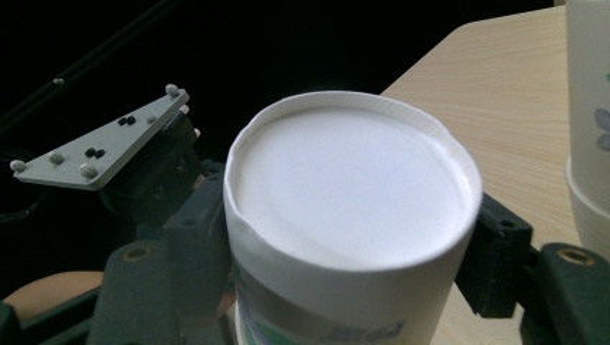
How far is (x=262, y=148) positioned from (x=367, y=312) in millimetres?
47

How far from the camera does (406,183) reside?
0.074 m

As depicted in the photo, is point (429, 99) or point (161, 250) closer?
point (161, 250)

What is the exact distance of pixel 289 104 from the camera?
0.310 feet

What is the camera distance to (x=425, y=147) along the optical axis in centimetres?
8.4

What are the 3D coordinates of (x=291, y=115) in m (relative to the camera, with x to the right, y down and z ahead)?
(-0.004, -0.017, 0.094)

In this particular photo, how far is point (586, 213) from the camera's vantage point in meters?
0.127

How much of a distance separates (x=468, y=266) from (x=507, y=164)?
252 millimetres

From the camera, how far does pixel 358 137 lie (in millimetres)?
87

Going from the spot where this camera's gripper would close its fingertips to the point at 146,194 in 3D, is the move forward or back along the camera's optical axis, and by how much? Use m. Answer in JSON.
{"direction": "forward", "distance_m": 0.031}

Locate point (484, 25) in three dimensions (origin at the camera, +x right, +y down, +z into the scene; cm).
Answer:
(30.6, -25.2, 52.6)

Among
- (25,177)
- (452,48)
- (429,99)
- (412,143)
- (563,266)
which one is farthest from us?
(452,48)

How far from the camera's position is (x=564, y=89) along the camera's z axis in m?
0.313

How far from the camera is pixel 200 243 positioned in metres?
0.072

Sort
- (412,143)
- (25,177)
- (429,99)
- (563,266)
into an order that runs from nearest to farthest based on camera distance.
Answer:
(563,266), (412,143), (25,177), (429,99)

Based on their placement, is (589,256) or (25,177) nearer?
(589,256)

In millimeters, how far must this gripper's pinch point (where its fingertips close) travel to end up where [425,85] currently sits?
440

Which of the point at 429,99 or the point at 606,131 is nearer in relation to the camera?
the point at 606,131

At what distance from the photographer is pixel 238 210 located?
6.7 centimetres

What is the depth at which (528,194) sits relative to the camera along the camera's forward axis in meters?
0.251

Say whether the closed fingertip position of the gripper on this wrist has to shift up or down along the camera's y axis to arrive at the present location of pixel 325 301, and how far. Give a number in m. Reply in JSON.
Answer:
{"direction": "down", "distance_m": 0.017}

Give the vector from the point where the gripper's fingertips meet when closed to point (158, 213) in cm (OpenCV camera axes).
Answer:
(-8.0, 1.2, 4.0)

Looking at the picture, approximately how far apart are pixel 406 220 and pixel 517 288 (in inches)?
1.27

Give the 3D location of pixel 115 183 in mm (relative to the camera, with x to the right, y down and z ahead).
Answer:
(-84, 4, 139)

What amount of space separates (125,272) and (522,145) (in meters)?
0.336

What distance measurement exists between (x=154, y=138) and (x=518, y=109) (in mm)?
353

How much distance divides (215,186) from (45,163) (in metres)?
0.113
